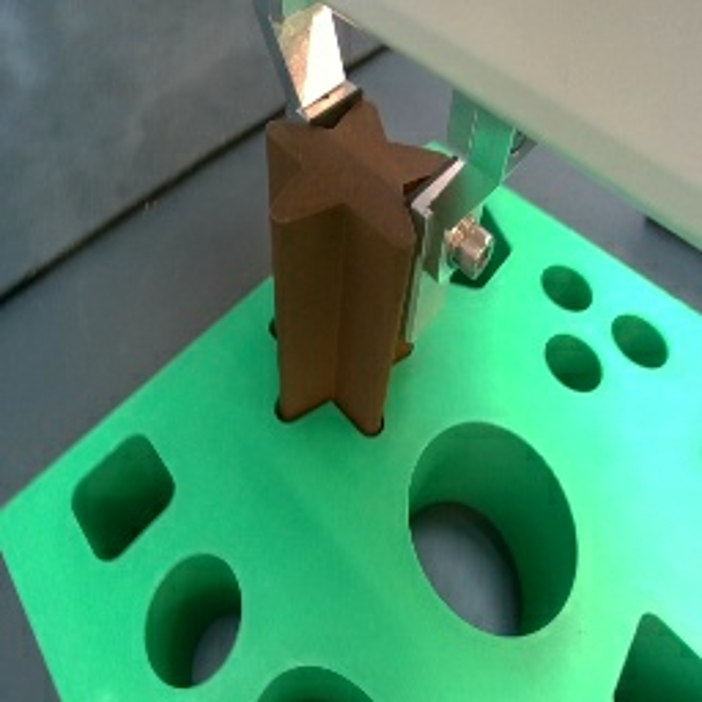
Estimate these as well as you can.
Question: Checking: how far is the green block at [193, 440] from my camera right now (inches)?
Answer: 5.8

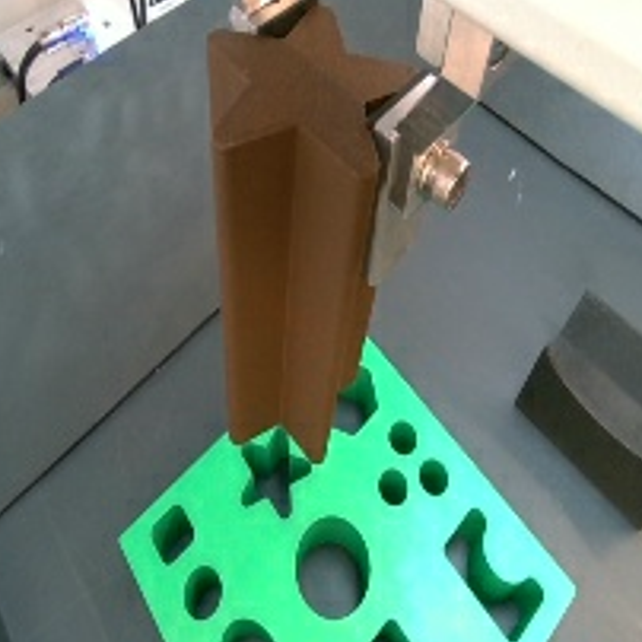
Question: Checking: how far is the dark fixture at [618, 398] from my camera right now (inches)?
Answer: 18.4

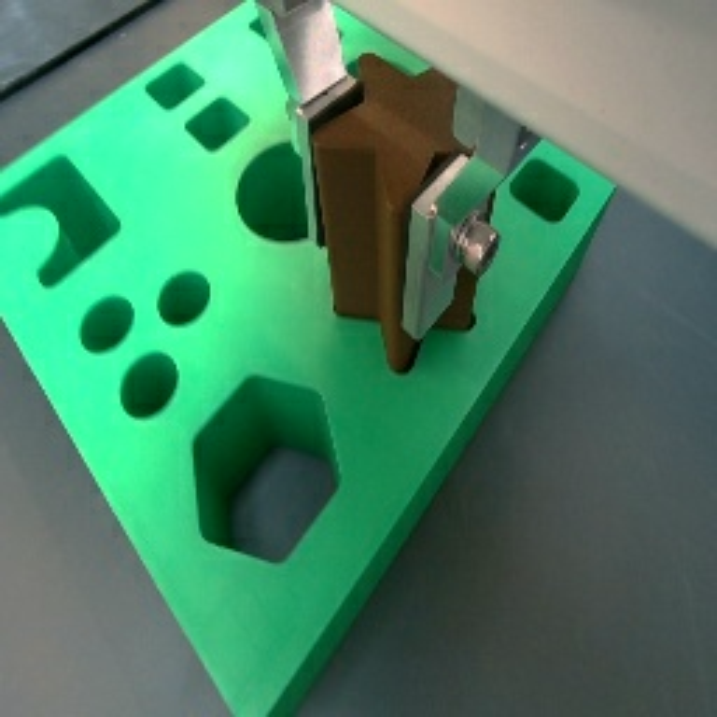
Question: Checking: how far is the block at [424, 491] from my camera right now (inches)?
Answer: 6.1

